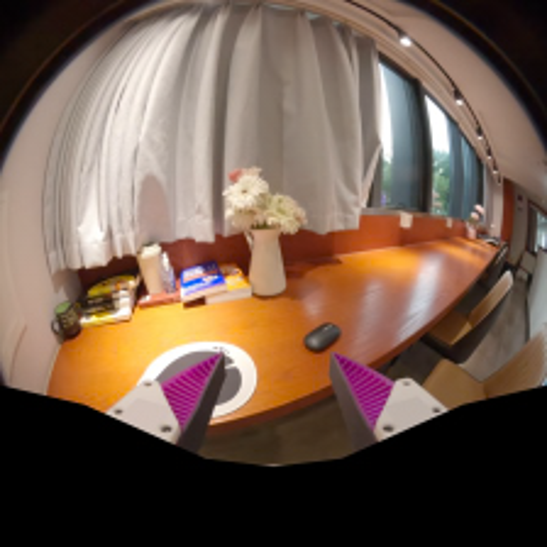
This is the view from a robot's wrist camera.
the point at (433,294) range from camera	65.4 centimetres.
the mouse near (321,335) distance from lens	46.1 centimetres.
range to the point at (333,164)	69.8 centimetres.
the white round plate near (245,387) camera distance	36.3 centimetres.
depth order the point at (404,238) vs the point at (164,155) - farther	The point at (404,238).
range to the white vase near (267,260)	65.9 centimetres.
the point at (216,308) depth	62.1 centimetres.
